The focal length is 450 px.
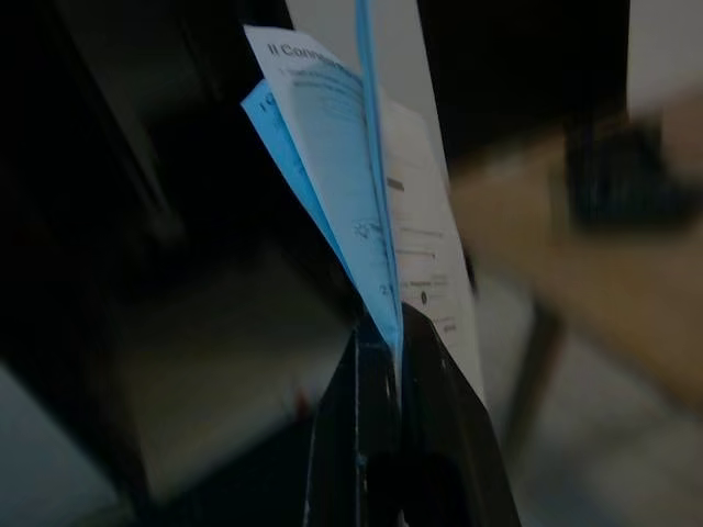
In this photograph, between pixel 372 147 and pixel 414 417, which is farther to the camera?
pixel 372 147

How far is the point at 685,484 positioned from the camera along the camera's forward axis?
37.43 inches

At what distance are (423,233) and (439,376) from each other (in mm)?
74

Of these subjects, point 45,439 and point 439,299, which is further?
point 45,439

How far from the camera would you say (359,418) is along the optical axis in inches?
2.75

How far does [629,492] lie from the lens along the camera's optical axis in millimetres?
883

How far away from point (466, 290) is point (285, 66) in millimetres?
100

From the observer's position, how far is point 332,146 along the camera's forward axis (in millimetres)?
104

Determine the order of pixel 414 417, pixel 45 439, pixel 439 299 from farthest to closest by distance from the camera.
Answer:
pixel 45 439 → pixel 439 299 → pixel 414 417

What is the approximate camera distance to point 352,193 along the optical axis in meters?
0.097

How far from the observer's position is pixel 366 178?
0.329 ft

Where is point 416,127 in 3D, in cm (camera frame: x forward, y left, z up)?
(17.5, -2.6, 5.1)

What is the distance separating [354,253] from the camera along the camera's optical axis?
3.46 inches

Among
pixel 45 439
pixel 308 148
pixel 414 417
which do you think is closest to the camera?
pixel 414 417

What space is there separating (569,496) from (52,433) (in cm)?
103.2

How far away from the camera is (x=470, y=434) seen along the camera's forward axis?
68mm

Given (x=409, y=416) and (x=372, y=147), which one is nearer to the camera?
(x=409, y=416)

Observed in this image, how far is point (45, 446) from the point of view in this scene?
0.904 m

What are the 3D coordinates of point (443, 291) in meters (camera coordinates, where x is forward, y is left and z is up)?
(0.144, -0.030, -0.011)

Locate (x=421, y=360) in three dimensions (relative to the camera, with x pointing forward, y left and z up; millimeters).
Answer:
(77, -12, -18)

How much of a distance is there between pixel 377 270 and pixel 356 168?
27mm

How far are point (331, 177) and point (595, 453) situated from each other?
0.933 metres

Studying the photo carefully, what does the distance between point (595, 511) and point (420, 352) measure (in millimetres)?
1016
